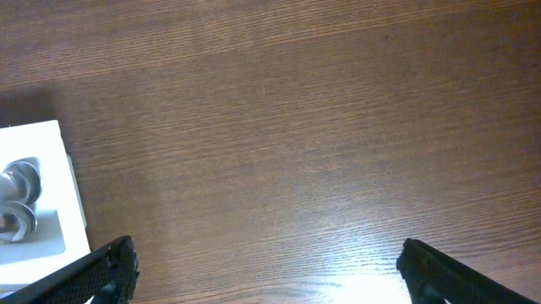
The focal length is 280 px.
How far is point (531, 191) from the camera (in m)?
0.31
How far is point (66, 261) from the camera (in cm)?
24.5
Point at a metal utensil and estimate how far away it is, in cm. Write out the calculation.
Location: (18, 218)
Edges: (18, 203), (18, 241)
Span in the image = 241 - 203 = 38 px
Actual span ≈ 3.5 cm
Depth = focal length × actual span / span in the image = 280 × 3.5 / 38 = 25.8 cm
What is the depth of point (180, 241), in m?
0.29
